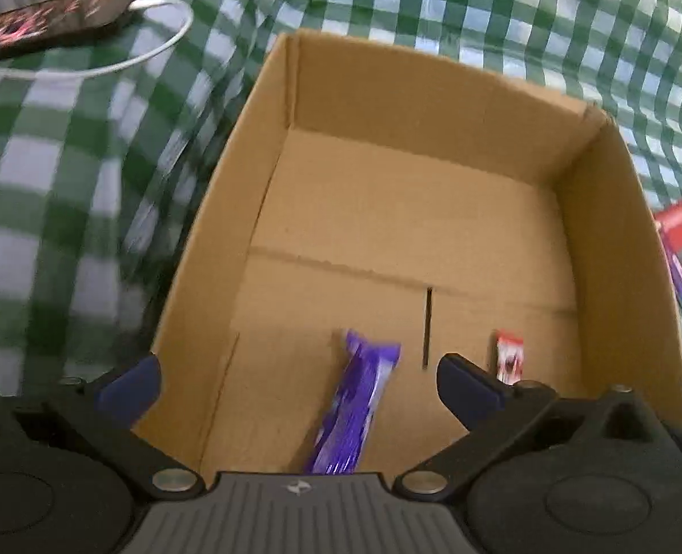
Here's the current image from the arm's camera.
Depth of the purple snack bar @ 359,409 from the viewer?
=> 9.1 inches.
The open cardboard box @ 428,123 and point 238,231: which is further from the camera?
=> The open cardboard box @ 428,123.
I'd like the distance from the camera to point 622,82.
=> 19.0 inches.
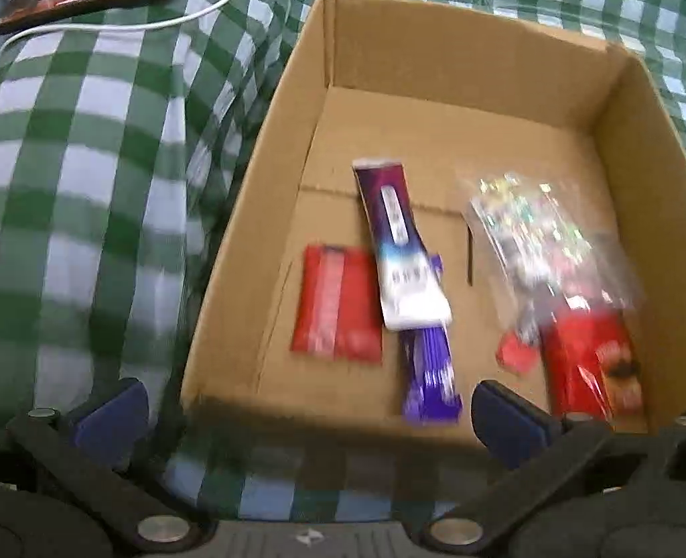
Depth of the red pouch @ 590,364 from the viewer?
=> 11.7 inches.
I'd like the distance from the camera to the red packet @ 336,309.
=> 12.5 inches.
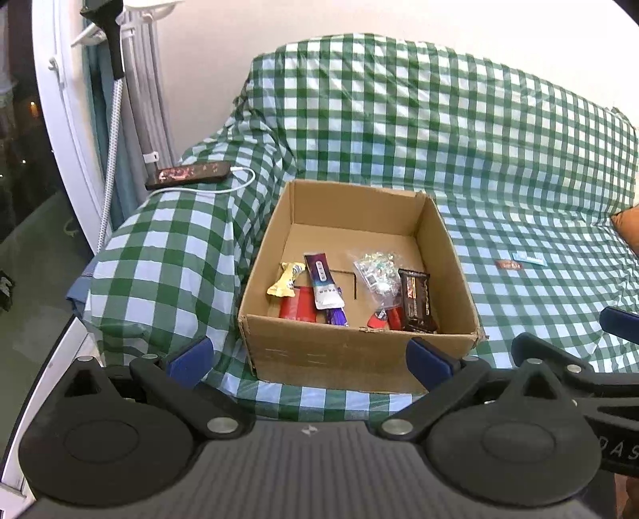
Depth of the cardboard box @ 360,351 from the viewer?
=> 12.8 inches.
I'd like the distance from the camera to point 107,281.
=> 11.7 inches.
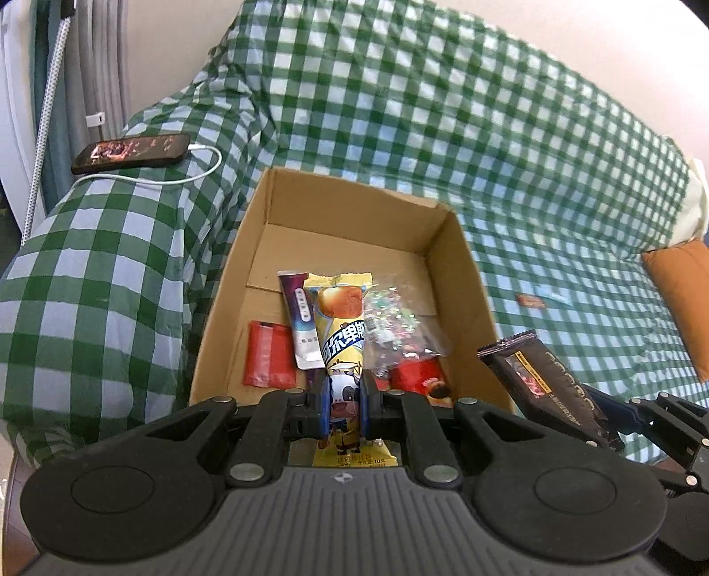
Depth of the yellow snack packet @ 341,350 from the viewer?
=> 5.9 inches.
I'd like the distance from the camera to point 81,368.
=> 7.5 inches.
